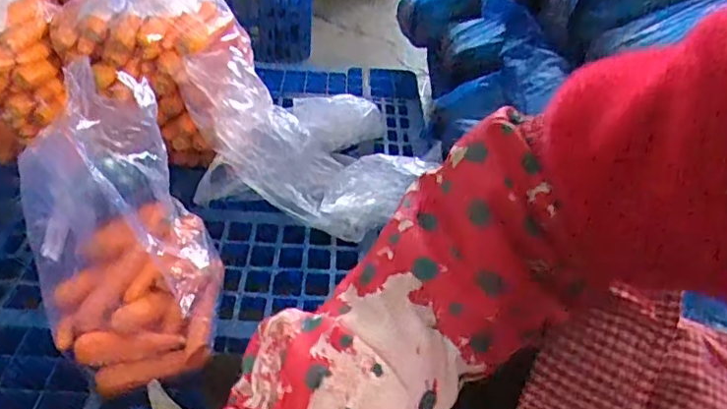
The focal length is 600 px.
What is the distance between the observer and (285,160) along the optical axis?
0.95 metres

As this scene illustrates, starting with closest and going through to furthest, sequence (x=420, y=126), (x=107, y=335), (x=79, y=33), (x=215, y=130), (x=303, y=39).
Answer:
(x=107, y=335) < (x=79, y=33) < (x=215, y=130) < (x=420, y=126) < (x=303, y=39)

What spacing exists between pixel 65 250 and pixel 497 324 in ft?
1.85

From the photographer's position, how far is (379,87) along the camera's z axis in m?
1.12

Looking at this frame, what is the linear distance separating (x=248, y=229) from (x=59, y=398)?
0.35 meters

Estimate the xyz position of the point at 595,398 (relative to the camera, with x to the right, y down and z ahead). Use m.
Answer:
(0.130, 0.109, 0.342)

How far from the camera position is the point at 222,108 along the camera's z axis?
86.6cm

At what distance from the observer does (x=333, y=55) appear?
4.746ft

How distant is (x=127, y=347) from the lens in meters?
0.69

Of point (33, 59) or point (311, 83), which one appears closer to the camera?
point (33, 59)

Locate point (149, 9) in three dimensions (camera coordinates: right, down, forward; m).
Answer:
(-0.280, -0.255, 0.763)

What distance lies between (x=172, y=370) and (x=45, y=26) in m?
0.49

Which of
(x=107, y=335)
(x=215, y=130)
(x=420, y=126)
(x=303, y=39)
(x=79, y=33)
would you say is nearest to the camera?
(x=107, y=335)

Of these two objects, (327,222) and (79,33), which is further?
(327,222)

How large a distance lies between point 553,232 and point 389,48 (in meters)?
1.15

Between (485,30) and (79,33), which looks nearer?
(79,33)

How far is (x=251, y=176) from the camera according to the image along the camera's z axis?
0.92m

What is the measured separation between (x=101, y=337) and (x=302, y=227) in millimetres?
347

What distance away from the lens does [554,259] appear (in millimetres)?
295

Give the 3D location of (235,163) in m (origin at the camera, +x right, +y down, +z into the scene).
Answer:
(-0.196, -0.063, 0.905)

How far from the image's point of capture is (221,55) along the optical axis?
0.82 m

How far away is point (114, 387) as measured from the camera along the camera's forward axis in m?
0.70

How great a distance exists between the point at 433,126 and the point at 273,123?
264 millimetres
